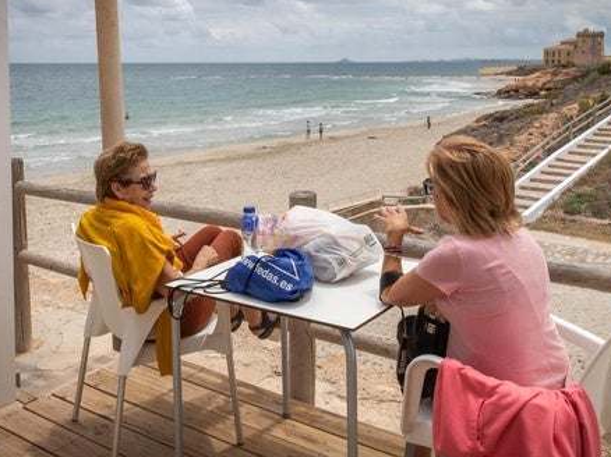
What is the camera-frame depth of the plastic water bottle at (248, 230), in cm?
274.4
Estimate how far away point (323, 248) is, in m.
2.486
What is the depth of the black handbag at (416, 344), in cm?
209.0
